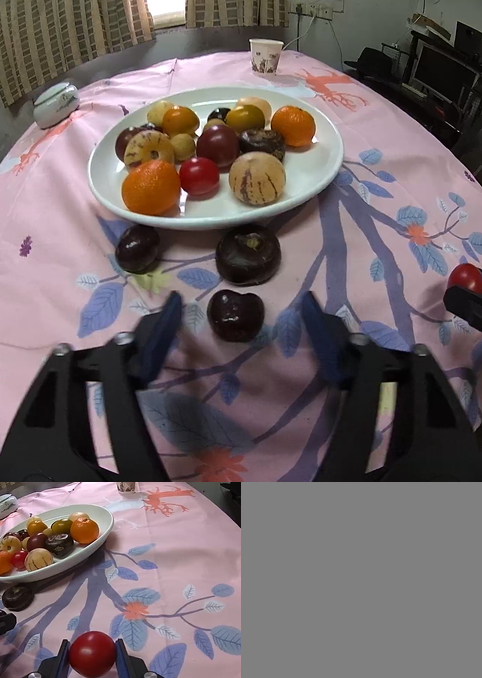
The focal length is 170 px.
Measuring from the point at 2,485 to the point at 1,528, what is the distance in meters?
0.959

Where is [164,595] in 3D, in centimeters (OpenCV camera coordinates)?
(5.0, 1.6, 18.8)

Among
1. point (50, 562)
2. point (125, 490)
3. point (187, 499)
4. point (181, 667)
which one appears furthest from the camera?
point (125, 490)

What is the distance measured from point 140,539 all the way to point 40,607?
0.184 meters

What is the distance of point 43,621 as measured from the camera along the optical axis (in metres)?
0.180

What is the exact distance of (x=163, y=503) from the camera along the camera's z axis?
1.244ft

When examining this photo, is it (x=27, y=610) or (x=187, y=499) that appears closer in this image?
(x=27, y=610)

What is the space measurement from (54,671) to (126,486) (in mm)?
520

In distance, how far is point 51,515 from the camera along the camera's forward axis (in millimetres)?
372

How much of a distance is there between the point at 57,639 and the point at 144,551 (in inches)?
6.61

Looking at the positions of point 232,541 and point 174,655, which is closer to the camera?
point 174,655

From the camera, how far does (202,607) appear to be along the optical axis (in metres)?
0.166

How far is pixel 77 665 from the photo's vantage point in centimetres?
9.9

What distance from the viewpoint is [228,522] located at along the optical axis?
1.012 feet

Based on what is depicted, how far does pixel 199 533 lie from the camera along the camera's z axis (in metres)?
0.268

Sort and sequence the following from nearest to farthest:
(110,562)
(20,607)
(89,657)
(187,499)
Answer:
(89,657) → (20,607) → (110,562) → (187,499)

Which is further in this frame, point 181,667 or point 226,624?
point 226,624

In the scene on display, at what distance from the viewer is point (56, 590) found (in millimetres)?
219

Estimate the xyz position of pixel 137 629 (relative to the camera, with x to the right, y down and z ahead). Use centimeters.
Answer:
(1.7, 4.7, 16.0)

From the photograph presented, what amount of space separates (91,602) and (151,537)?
152 millimetres

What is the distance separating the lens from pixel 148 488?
0.496 meters

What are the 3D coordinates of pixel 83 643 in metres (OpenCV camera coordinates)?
(-0.023, 0.041, 0.104)

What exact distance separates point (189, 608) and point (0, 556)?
279mm
